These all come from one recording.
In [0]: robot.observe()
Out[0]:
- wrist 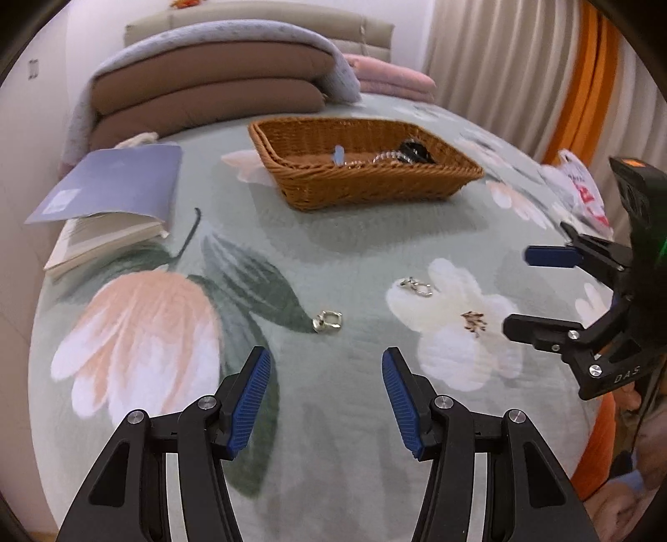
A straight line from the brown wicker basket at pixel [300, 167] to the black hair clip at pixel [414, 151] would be 19cm long.
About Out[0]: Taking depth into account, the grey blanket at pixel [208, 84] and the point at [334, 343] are 63cm apart.
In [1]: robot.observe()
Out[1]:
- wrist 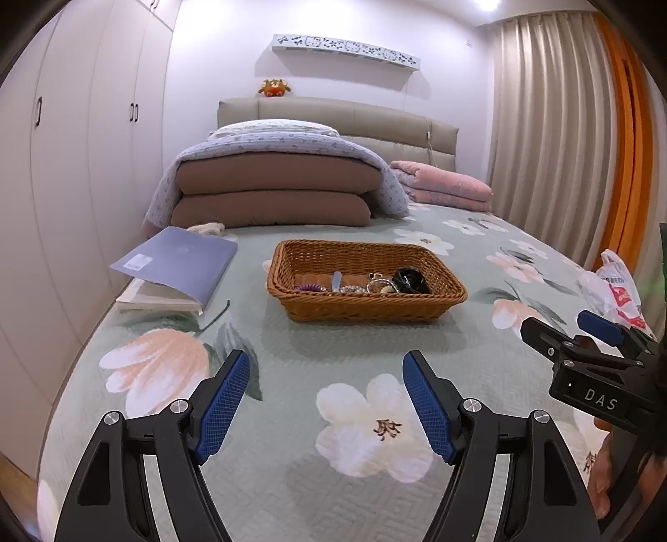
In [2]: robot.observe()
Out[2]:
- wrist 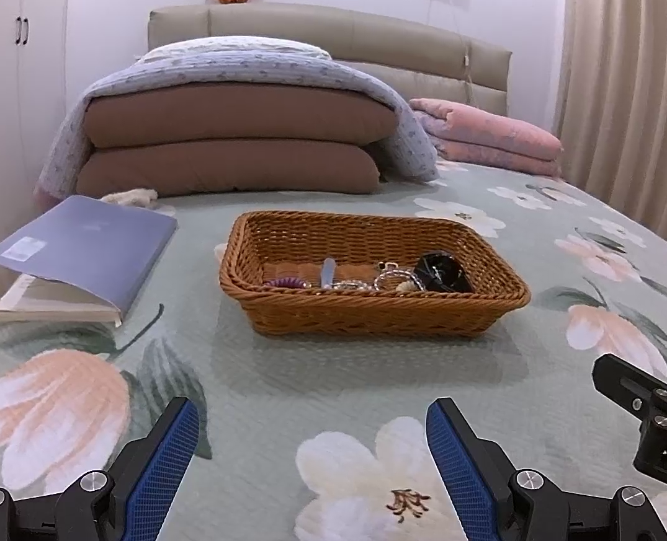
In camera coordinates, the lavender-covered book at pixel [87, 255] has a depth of 37cm.
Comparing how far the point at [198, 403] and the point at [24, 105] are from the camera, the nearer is the point at [198, 403].
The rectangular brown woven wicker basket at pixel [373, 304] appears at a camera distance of 30cm.
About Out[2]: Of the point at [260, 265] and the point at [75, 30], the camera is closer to the point at [260, 265].
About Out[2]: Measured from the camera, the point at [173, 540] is 16cm away.
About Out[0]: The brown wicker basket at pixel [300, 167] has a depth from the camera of 20cm.
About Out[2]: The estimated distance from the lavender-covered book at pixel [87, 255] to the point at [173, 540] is 33cm.
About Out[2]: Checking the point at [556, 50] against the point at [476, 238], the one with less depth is the point at [476, 238].
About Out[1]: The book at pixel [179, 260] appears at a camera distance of 41cm.
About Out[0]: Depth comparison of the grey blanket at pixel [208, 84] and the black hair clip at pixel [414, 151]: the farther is the grey blanket.
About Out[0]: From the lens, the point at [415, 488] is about 11cm away.
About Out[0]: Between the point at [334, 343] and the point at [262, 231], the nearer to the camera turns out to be the point at [334, 343].
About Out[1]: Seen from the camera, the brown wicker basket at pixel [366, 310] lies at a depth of 35cm.
